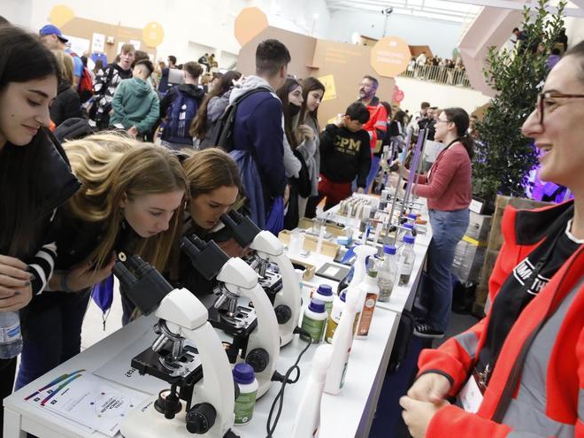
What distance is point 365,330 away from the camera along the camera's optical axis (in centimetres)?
165

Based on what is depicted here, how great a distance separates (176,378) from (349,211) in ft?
8.24

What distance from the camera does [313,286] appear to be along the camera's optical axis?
200cm

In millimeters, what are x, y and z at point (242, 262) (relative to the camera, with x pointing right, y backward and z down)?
(-128, -1185, 111)

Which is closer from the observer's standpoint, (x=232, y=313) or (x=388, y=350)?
(x=232, y=313)

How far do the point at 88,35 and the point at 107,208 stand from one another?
35.0ft

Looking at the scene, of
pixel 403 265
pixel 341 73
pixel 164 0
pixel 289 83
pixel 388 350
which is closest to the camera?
pixel 388 350

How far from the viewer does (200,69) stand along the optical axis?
4.57 metres

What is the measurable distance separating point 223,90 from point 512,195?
280 cm

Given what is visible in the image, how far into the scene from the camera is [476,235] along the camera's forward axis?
14.0 feet

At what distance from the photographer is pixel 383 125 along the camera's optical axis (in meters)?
5.83

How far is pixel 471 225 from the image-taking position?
4.36 meters

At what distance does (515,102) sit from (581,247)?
12.5 feet

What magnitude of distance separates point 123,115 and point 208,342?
4418mm

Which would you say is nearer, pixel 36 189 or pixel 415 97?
pixel 36 189

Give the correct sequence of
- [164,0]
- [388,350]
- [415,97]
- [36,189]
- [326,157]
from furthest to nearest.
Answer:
[415,97]
[164,0]
[326,157]
[388,350]
[36,189]

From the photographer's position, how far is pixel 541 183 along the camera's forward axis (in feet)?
14.2

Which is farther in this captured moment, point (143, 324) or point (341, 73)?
point (341, 73)

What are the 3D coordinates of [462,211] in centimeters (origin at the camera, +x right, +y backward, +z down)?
(123, -341, -6)

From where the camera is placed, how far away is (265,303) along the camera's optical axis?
1.22 metres

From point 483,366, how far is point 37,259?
1.19 metres

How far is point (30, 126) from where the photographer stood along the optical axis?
45.2 inches

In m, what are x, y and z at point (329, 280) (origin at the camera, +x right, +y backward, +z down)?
(0.17, -2.10, 0.27)
